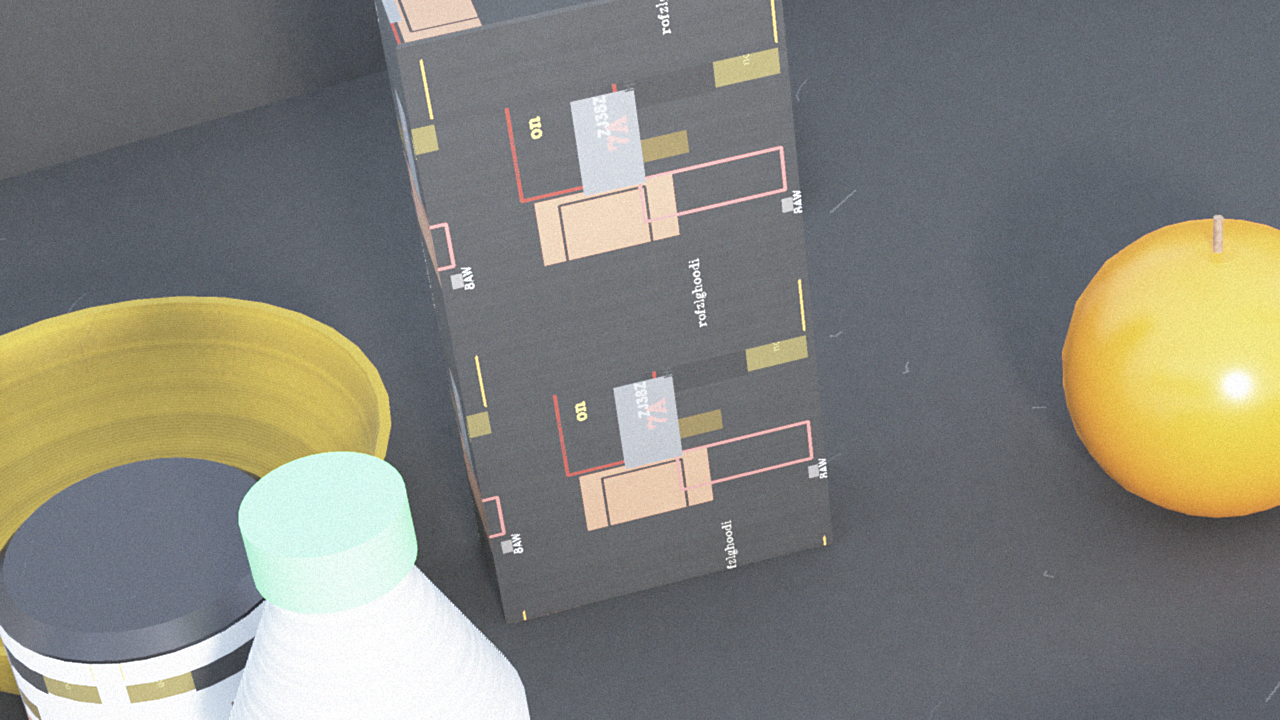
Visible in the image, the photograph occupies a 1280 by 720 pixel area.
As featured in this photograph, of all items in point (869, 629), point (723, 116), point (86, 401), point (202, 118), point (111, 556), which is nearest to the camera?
point (111, 556)

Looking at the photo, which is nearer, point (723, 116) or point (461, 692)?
point (461, 692)

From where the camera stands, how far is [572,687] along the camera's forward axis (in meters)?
0.683

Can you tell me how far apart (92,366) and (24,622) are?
0.783 feet

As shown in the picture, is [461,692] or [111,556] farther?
[111,556]

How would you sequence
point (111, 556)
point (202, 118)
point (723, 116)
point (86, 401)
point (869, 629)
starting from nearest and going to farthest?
point (111, 556) < point (723, 116) < point (869, 629) < point (86, 401) < point (202, 118)

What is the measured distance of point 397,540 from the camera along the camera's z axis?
463 millimetres

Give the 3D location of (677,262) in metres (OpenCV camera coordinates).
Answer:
(0.009, -0.024, 0.655)

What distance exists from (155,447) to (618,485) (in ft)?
0.521

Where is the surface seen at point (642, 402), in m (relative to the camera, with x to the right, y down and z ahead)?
(0.001, 0.011, 0.676)

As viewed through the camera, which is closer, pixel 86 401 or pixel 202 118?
pixel 86 401

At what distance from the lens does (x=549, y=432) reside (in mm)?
674

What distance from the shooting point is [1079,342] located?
2.263 feet

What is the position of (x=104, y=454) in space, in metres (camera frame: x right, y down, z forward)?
(-0.157, 0.028, 0.768)

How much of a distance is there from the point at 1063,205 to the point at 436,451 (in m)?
0.222

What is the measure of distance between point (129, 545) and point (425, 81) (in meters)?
0.132

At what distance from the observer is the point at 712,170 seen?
642mm

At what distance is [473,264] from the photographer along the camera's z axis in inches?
25.22

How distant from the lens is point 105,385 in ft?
2.529

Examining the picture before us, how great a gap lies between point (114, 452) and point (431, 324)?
0.373 ft

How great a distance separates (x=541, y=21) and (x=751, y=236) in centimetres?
8.4

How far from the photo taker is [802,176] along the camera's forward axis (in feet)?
2.872

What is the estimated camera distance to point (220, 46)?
0.941 meters
